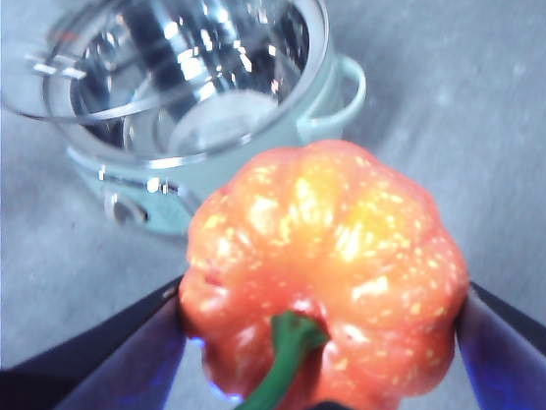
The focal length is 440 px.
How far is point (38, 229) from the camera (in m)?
0.460
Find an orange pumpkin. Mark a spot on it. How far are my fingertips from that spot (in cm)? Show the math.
Where the fingertips would meet: at (321, 287), depth: about 13.4 cm
Orange pumpkin: at (328, 273), depth: about 9.9 cm
Ahead = object depth - fingertip depth = 9.9 - 13.4 = -3.5 cm
Right of the fingertips: about 0.2 cm
Down from the fingertips: about -1.0 cm
Distance = sqrt(ahead^2 + right^2 + down^2) = sqrt((-3.5)^2 + 0.2^2 + (-1.0)^2) = 3.6 cm
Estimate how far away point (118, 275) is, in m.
0.424
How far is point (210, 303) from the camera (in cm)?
10.2
